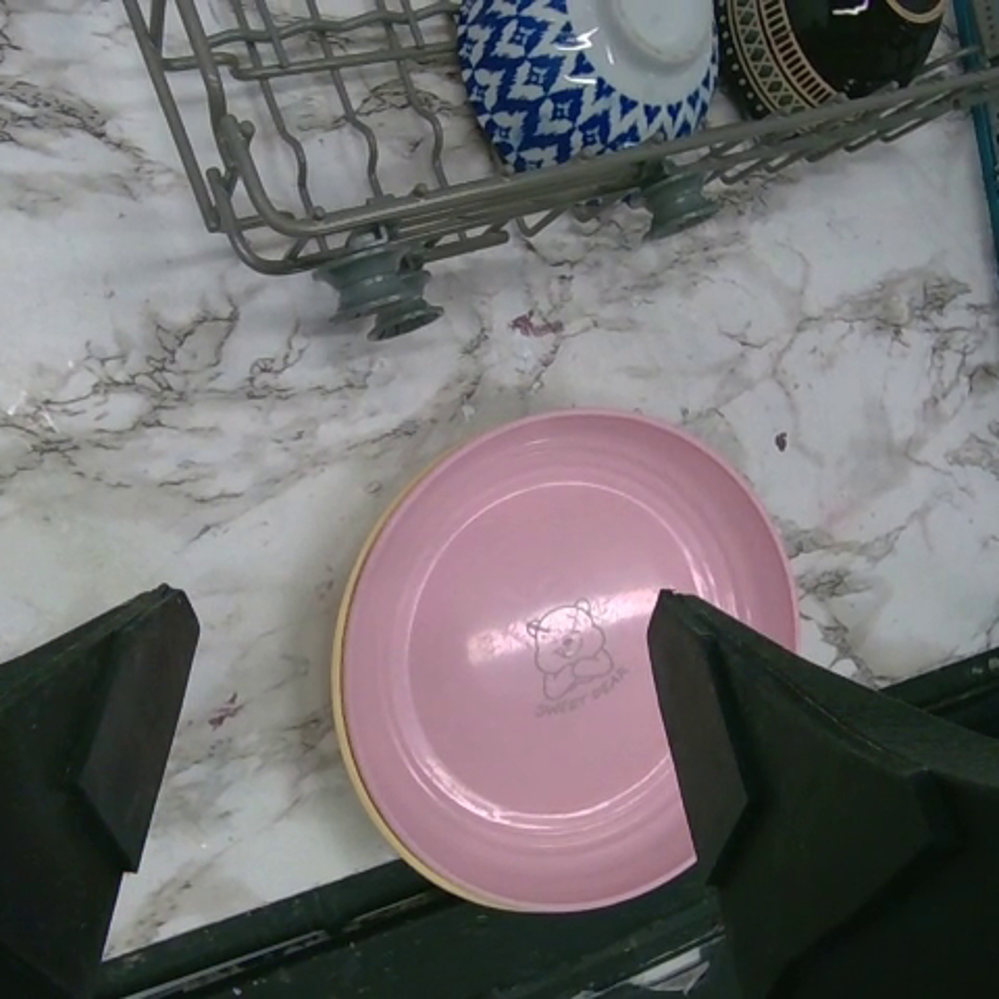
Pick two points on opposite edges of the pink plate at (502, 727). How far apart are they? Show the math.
Actual span: about 19.9 cm
Opposite edges: (444, 886), (663, 425)
Apparent span = sqrt((663 - 444)^2 + (886 - 425)^2) = 510 px
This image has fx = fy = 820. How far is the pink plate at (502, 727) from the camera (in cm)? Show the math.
Depth = focal length * actual span / apparent span = 820 * 19.9 / 510 = 32.0 cm
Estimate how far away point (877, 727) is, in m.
0.08
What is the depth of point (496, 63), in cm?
31.8
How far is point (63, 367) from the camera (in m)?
0.28
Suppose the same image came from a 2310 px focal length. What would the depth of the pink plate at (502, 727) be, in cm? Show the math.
Depth = focal length * actual span / apparent span = 2310 * 19.9 / 510 = 90.1 cm
